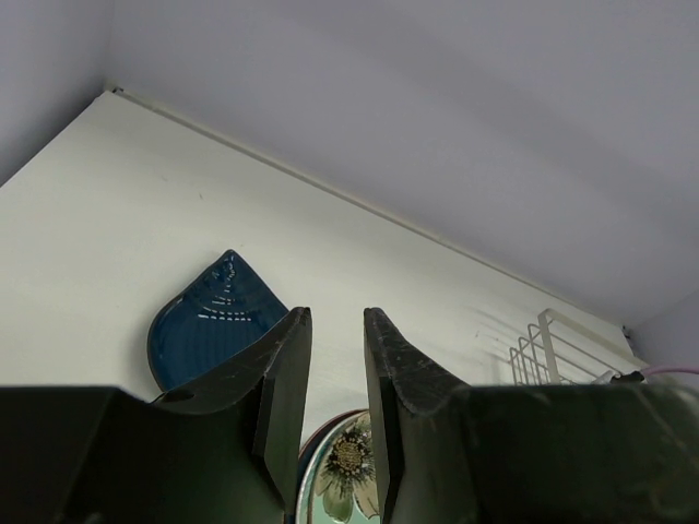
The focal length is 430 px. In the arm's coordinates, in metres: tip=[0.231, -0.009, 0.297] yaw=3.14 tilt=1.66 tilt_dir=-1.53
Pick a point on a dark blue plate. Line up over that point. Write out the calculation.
Dark blue plate: at (226, 308)
Going straight down, the gripper lands at: (175, 518)
Gap right in the picture ≈ -0.003 m
Gap up in the picture ≈ 0.197 m
Picture right, in the arm's axes = (cos(yaw), sin(yaw)) = (cos(3.14), sin(3.14)) = (-1.000, 0.002)
Picture up, in the arm's axes = (-sin(yaw), cos(yaw)) = (-0.002, -1.000)
Move = gap right · picture right + gap up · picture up = -0.003 · (-1.000, 0.002) + 0.197 · (-0.002, -1.000) = (0.003, -0.197) m
New position = tip + move = (0.231, -0.009) + (0.003, -0.197) = (0.234, -0.206) m
Length of the move = √(0.003² + (-0.197)²) = 0.197 m
Lined up to begin with (within 0.02 m)? 0.197 ≥ 0.02, so no
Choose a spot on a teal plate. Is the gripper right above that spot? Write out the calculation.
Teal plate: at (339, 485)
Going straight down, the gripper lands at: (175, 518)
Gap right in the picture ≈ 0.120 m
Gap up in the picture ≈ 0.029 m
Picture right, in the arm's axes = (cos(yaw), sin(yaw)) = (cos(3.14), sin(3.14)) = (-1.000, 0.002)
Picture up, in the arm's axes = (-sin(yaw), cos(yaw)) = (-0.002, -1.000)
Move = gap right · picture right + gap up · picture up = 0.120 · (-1.000, 0.002) + 0.029 · (-0.002, -1.000) = (-0.120, -0.029) m
New position = tip + move = (0.231, -0.009) + (-0.120, -0.029) = (0.111, -0.038) m
Length of the move = √((-0.120)² + (-0.029)²) = 0.123 m
Lined up (within 0.02 m)? 0.123 ≥ 0.02, so no
